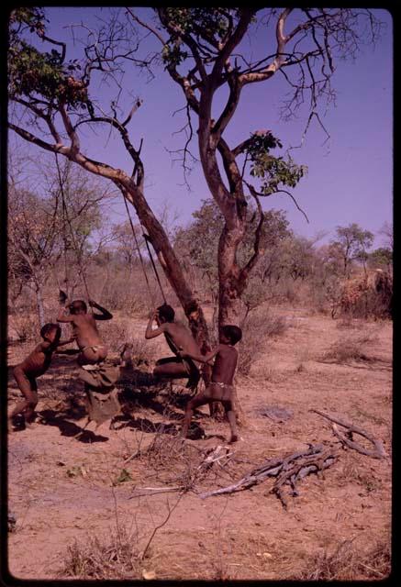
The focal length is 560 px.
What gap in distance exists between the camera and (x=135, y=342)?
11875 mm

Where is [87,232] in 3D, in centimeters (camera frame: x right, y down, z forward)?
(-262, -142, 1293)

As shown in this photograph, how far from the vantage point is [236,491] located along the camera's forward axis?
527 centimetres

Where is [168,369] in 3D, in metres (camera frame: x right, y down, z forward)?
(-0.38, 0.89, 6.52)

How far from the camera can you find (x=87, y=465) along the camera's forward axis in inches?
229

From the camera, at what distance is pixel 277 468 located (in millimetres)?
5551

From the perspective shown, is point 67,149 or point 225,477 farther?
point 67,149

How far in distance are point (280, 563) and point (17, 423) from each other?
4.33m

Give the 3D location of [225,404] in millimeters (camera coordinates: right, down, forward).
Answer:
(284, 1267, 6383)

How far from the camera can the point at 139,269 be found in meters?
25.6

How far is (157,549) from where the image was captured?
13.2 ft

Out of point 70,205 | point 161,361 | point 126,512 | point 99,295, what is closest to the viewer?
point 126,512

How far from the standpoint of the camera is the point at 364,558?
3.92 m

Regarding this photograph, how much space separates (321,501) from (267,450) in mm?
1348

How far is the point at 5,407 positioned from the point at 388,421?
5186 mm

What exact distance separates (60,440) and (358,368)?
7.47m

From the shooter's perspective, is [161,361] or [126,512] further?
[161,361]

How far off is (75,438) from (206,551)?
3038mm

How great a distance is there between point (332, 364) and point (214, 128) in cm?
729

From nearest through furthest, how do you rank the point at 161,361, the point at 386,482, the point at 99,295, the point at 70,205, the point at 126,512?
1. the point at 126,512
2. the point at 386,482
3. the point at 161,361
4. the point at 70,205
5. the point at 99,295

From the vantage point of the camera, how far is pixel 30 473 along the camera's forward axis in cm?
554

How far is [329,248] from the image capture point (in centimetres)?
4000
